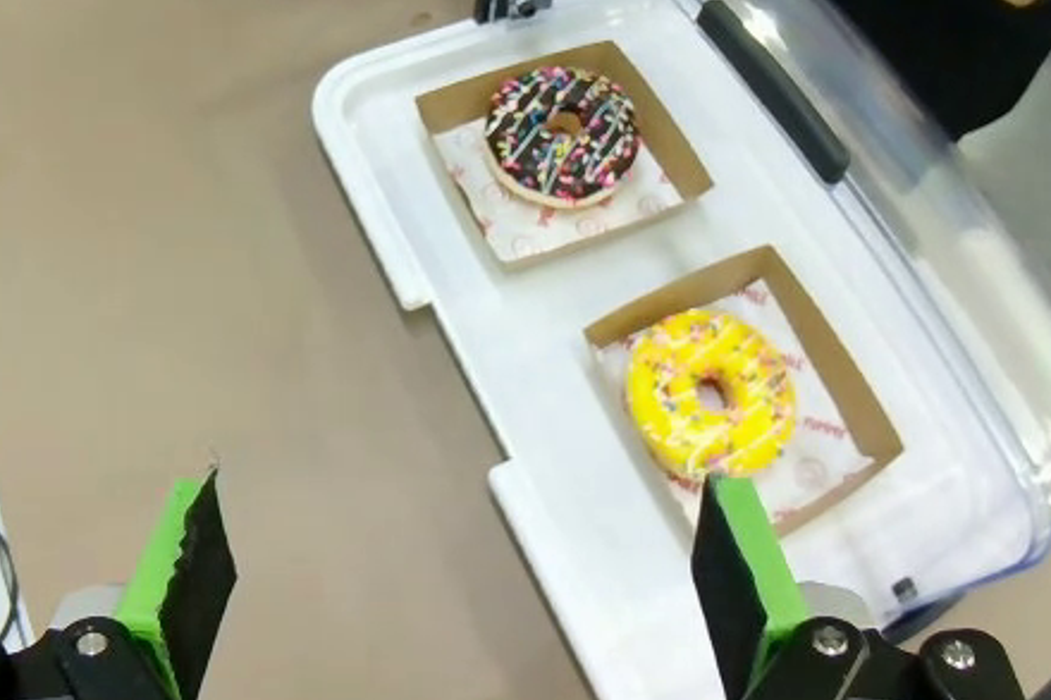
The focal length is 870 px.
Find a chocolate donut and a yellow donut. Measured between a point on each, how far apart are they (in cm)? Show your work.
Chocolate donut: pixel (562, 125), depth ≈ 50.9 cm
Yellow donut: pixel (736, 436), depth ≈ 41.3 cm
Difference across the image ≈ 18.5 cm
Depth difference = 50.9 − 41.3 = 9.6 cm
Straight-line distance = √(difference across the image² + depth difference²) = √(18.5² + 9.6²) = 20.8 cm
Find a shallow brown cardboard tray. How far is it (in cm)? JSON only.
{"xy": [720, 280], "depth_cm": 47.0}
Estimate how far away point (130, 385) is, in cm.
46.3
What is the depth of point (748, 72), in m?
0.33
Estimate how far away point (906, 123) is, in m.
0.34
